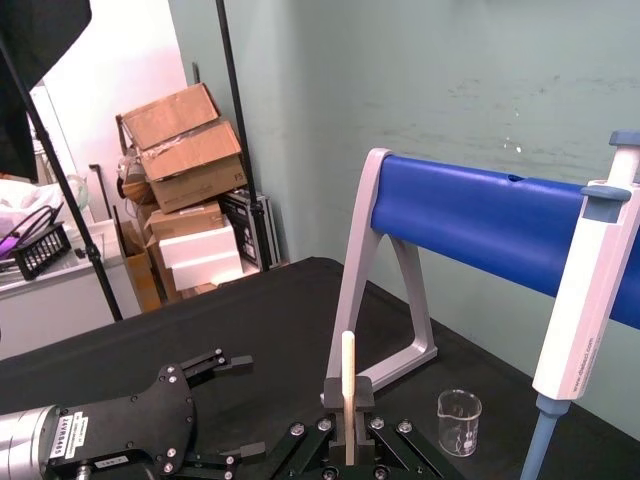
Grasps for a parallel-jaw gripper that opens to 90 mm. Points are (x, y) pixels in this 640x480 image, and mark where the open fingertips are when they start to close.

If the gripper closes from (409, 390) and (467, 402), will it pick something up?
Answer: No

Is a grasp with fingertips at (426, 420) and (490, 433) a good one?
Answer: Yes

